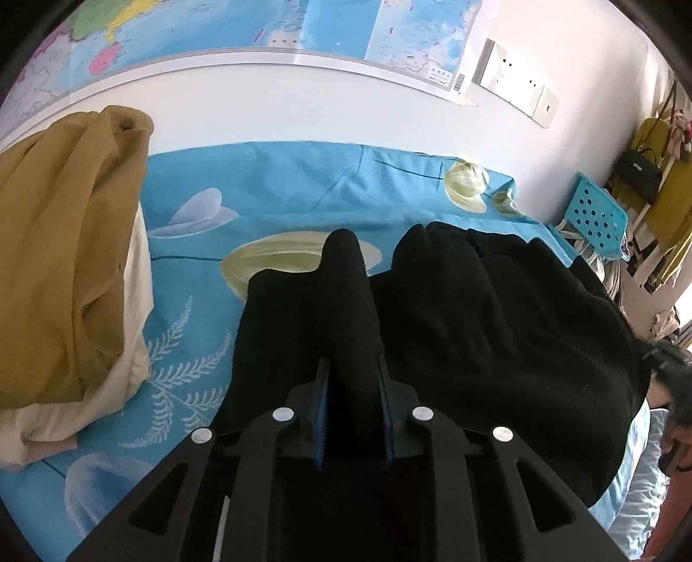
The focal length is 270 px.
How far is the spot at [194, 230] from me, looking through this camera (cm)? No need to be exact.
23 centimetres
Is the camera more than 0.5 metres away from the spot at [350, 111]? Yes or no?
no
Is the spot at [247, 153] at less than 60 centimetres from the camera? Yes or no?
yes
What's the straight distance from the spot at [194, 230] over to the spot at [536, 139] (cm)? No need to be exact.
73 centimetres
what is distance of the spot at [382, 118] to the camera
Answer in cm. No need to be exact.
33 centimetres
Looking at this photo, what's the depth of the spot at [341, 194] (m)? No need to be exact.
0.35 metres
